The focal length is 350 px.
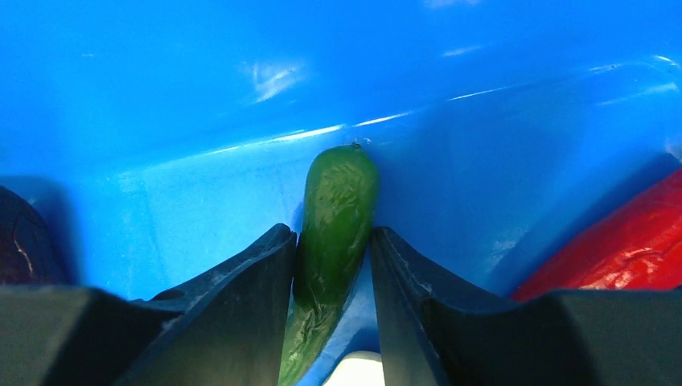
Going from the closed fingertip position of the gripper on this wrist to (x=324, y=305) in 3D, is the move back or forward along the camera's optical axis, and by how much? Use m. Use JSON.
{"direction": "back", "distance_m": 0.019}

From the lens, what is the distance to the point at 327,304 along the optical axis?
130 mm

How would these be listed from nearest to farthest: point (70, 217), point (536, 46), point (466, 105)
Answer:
point (536, 46) < point (466, 105) < point (70, 217)

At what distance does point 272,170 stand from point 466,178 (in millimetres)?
84

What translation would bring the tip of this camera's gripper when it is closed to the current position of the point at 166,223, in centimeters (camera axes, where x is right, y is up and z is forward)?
(-8.5, 0.2, 2.5)

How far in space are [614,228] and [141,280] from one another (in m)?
0.210

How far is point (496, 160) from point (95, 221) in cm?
20.1

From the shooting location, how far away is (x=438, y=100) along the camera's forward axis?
13.7cm

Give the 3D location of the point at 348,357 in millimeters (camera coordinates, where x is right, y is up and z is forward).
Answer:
(5, -73, 151)

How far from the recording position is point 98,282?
18.9 centimetres

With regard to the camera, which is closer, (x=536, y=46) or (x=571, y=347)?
(x=571, y=347)

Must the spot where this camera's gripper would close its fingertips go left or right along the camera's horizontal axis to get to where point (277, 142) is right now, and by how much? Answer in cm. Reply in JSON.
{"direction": "left", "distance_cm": 2.5}

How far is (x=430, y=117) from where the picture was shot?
0.460ft

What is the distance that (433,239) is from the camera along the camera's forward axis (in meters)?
0.146

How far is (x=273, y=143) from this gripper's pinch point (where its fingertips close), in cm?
4.8

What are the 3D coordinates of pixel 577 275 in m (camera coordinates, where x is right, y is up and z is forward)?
(0.079, -0.028, 0.114)

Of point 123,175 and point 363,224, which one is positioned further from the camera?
point 123,175

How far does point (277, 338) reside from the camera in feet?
0.349

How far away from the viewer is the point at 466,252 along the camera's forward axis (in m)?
0.144

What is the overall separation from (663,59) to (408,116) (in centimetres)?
8.8

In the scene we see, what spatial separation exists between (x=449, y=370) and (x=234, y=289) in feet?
0.157

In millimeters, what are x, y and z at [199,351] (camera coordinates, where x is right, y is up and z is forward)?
(-22, -25, 54)

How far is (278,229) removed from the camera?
138 mm

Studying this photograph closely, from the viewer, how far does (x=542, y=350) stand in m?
0.034

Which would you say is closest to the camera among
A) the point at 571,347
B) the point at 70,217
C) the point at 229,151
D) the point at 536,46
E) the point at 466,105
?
the point at 571,347

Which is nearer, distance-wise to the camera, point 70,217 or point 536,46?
point 536,46

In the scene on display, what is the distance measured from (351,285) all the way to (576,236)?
3.32 inches
